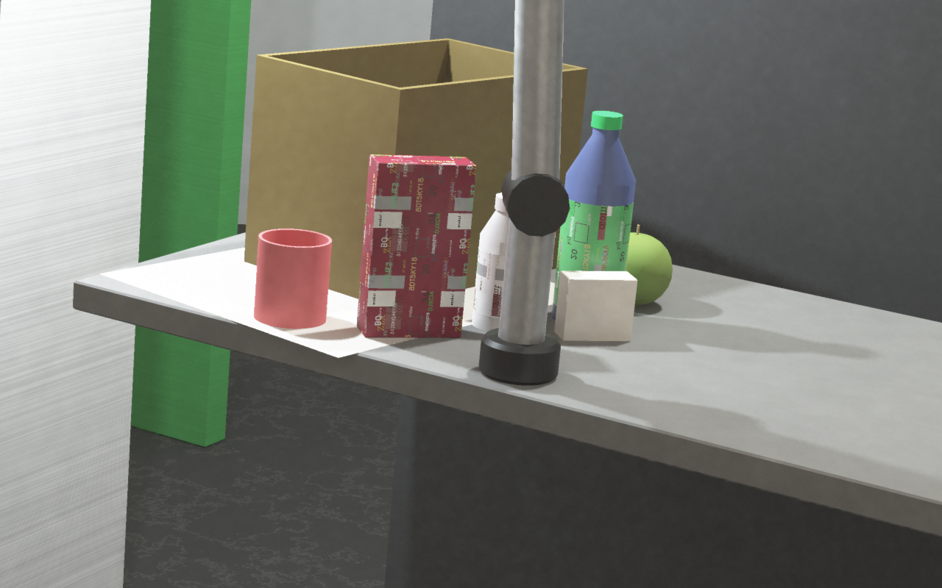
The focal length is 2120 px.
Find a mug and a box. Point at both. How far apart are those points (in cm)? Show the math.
Mug: at (292, 278), depth ≈ 199.5 cm
Box: at (595, 306), depth ≈ 204.6 cm
Offset across the image ≈ 29.0 cm
Depth offset = 204.6 - 199.5 = 5.1 cm
Straight-line distance = √(offset across the image² + depth offset²) = √(29.0² + 5.1²) = 29.4 cm
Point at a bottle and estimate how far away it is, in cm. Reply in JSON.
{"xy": [597, 204], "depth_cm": 206.5}
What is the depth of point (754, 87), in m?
2.448
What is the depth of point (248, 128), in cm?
517.5
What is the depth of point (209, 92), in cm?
351.9
